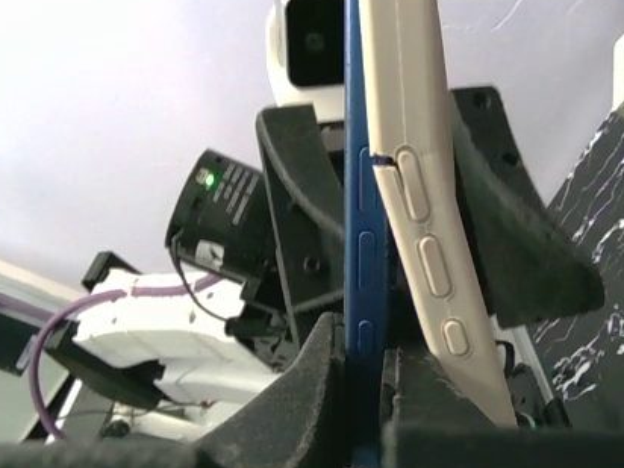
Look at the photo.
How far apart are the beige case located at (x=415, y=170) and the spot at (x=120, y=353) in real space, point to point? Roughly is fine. ~47 centimeters
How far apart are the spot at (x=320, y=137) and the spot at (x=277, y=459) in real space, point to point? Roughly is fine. ~18 centimeters
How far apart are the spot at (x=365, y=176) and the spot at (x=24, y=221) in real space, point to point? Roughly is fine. ~78 centimeters
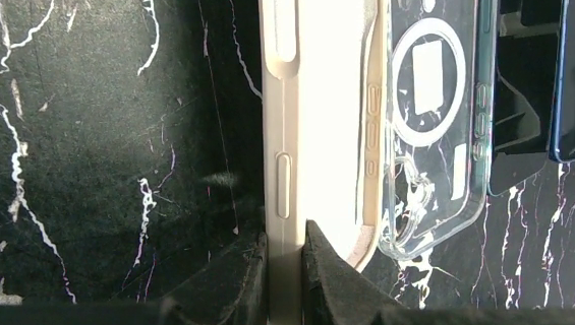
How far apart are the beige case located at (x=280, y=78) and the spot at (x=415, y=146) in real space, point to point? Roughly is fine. ~10 centimeters
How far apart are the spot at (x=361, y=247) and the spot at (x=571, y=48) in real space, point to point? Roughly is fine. ~18 centimeters
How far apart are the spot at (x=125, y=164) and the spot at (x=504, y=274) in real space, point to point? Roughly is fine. ~26 centimeters
